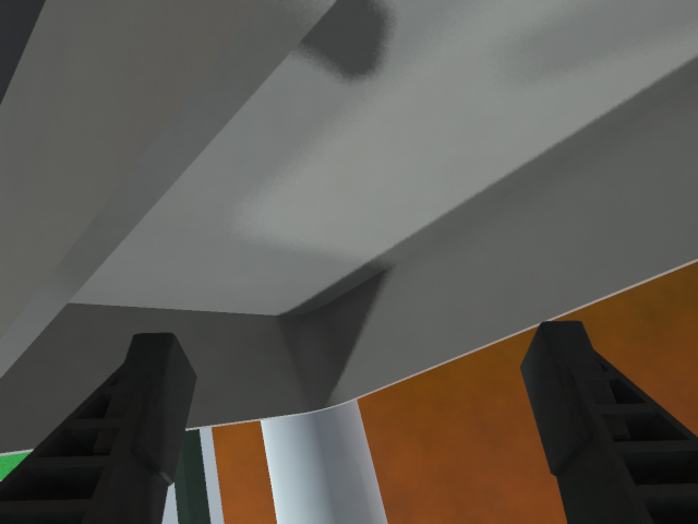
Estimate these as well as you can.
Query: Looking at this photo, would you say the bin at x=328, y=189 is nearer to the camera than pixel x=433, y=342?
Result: Yes
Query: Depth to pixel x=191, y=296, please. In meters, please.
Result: About 0.217 meters
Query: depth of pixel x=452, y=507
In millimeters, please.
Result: About 556 millimeters
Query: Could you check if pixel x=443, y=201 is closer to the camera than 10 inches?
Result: Yes
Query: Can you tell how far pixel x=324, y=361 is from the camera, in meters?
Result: About 0.266 meters
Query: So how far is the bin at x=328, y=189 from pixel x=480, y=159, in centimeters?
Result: About 5.7 centimeters
